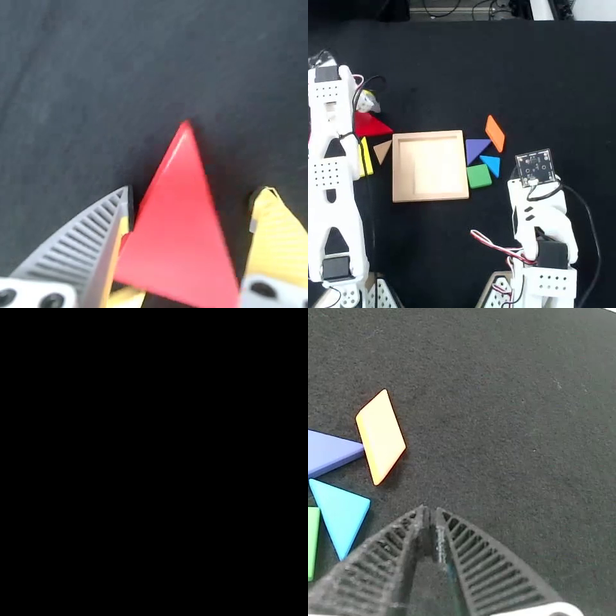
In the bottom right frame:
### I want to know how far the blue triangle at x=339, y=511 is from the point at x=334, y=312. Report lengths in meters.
0.157 meters

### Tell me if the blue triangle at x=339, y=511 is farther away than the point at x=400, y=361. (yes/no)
No

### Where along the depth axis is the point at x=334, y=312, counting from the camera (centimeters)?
25.0 centimeters

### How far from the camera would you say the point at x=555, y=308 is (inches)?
13.7 inches

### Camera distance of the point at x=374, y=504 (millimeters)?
191 millimeters

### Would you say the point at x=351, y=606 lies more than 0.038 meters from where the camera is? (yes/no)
Yes

